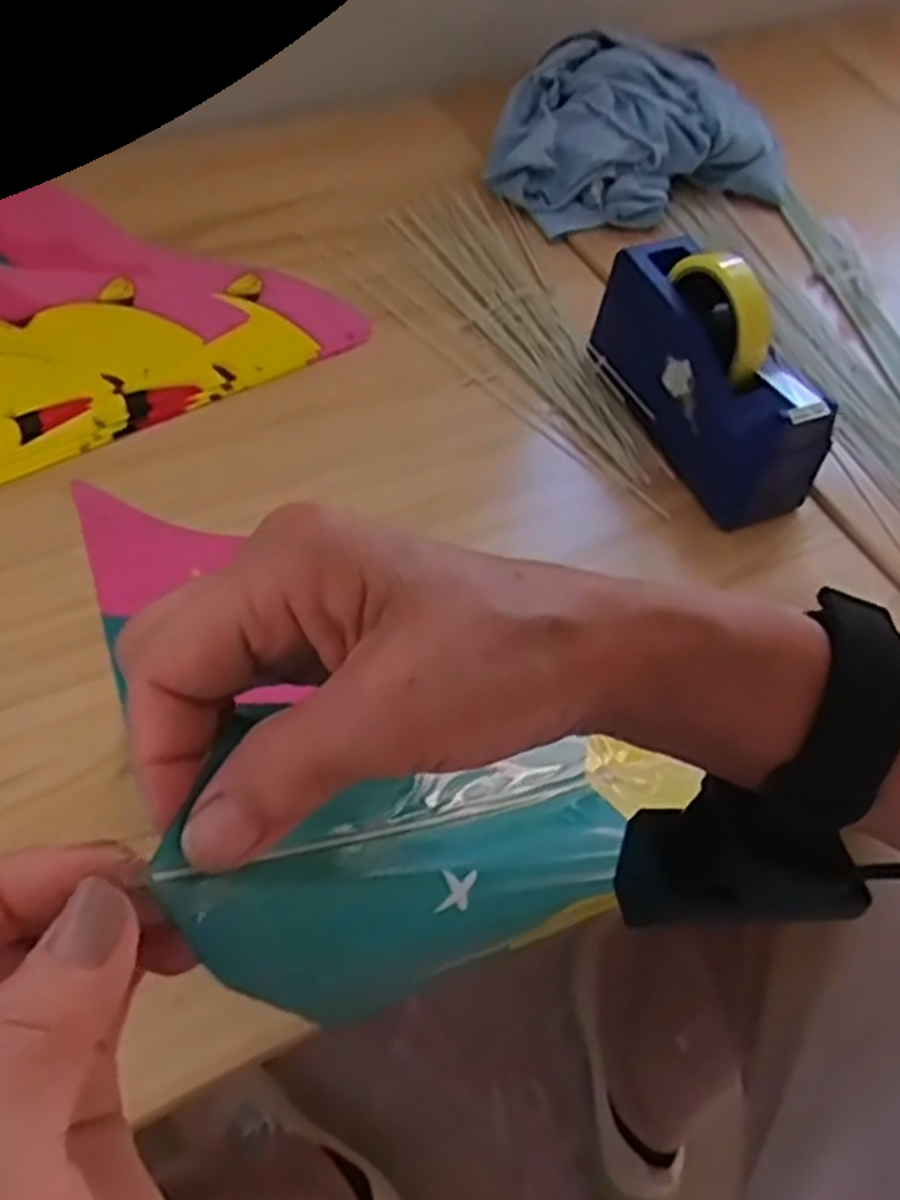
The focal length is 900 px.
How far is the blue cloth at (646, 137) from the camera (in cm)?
87.4
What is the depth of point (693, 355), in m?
0.600
